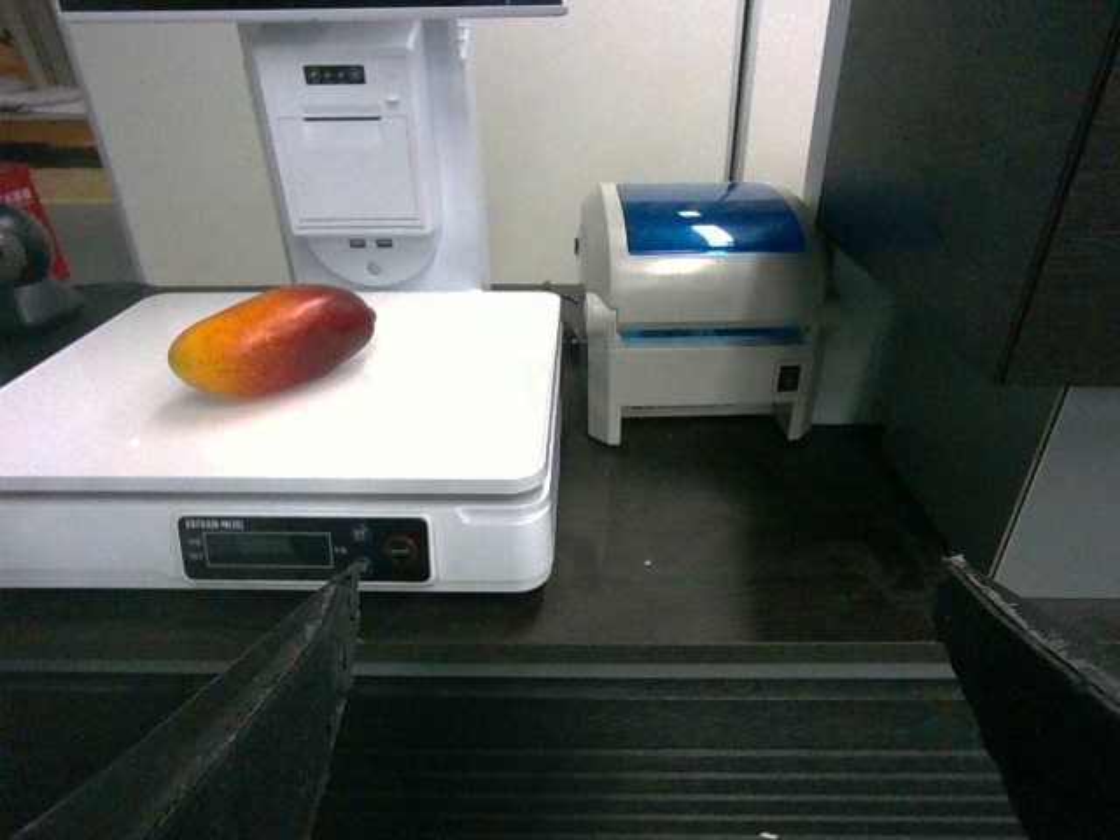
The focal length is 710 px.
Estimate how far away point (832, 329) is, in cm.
51.0
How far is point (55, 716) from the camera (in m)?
0.388
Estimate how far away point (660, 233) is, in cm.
49.2
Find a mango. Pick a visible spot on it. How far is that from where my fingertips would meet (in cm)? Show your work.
Where the fingertips would meet: at (633, 598), depth ≈ 10.1 cm
Mango: at (273, 340), depth ≈ 40.4 cm
Forward = object depth - fingertip depth = 40.4 - 10.1 = 30.3 cm
Right of the fingertips ≈ -17.9 cm
Down from the fingertips ≈ -7.9 cm
Straight-line distance = sqrt(forward^2 + right^2 + down^2) = sqrt(30.3^2 + (-17.9)^2 + (-7.9)^2) = 36.1 cm
